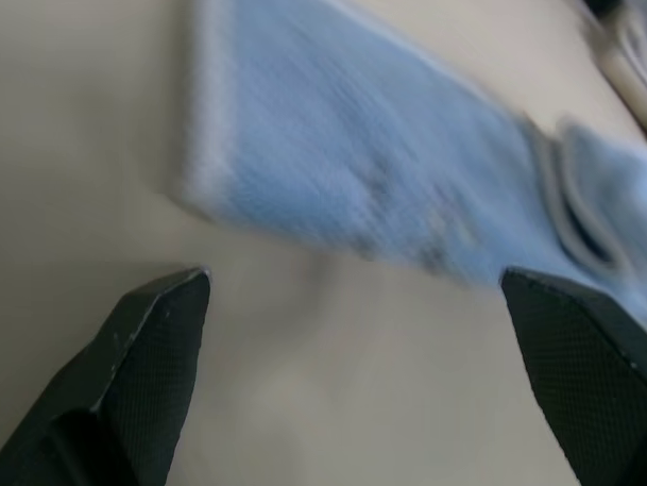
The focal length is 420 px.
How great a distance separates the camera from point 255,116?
0.114 m

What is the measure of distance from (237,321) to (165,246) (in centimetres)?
2.5

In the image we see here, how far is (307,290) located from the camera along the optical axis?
11.6cm

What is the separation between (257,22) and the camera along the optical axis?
13.1 cm

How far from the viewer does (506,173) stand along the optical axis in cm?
21.6

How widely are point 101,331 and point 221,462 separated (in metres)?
0.041

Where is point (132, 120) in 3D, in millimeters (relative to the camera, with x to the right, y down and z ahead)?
(-46, -30, 101)

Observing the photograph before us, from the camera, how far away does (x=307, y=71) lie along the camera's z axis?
0.448 ft

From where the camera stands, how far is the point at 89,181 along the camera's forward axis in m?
0.091

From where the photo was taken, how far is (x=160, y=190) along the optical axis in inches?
3.91

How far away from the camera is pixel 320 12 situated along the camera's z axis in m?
0.159

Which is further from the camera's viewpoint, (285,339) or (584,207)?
(584,207)

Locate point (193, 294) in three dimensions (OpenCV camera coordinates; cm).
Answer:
(-2.7, 1.1, 8.8)

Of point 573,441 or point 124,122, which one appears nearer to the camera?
point 573,441

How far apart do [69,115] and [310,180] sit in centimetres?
6.0

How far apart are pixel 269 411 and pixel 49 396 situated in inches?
2.05

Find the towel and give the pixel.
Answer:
(381, 170)

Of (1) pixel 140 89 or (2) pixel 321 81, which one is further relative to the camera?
(2) pixel 321 81
